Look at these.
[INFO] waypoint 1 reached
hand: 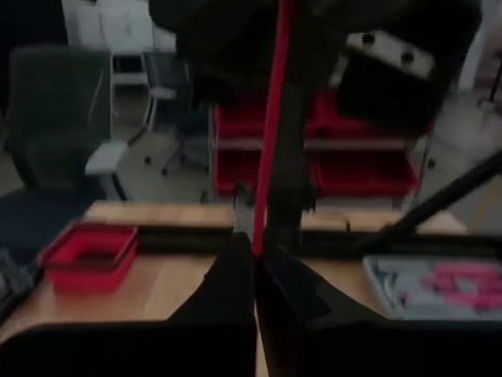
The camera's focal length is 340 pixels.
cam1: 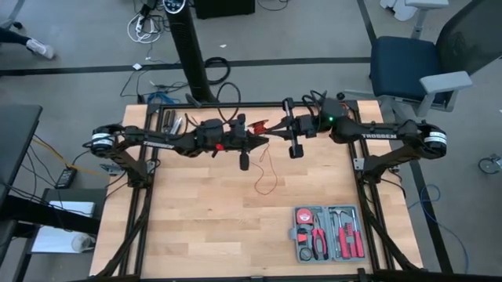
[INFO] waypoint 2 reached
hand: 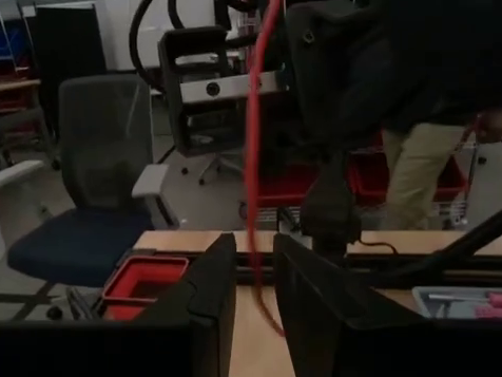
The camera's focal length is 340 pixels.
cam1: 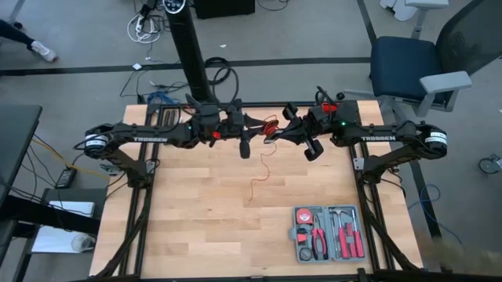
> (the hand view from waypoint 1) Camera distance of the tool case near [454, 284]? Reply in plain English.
In camera coordinates, the tool case near [454, 284] has a depth of 483 millimetres.
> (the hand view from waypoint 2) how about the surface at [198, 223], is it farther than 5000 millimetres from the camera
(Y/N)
N
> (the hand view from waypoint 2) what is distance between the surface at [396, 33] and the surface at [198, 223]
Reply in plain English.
Straight-line distance, the surface at [396, 33] to the surface at [198, 223]: 2389 millimetres.
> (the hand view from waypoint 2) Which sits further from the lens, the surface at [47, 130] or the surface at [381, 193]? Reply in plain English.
Comparing the surface at [47, 130] and the surface at [381, 193], the more distant object is the surface at [47, 130].
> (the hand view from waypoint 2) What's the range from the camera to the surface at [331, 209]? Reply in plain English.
The surface at [331, 209] is at a depth of 517 millimetres.
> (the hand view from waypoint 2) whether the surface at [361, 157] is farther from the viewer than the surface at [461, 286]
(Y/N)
Y
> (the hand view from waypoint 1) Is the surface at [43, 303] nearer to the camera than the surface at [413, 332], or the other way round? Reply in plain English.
Of the surface at [413, 332] and the surface at [43, 303], the lower depth value goes to the surface at [413, 332].
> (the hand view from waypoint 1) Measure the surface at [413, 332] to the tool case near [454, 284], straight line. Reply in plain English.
As the crow flies, the surface at [413, 332] to the tool case near [454, 284] is 530 millimetres.
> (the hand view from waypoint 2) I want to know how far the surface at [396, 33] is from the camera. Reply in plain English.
Relative to the camera, the surface at [396, 33] sits at a depth of 127 millimetres.
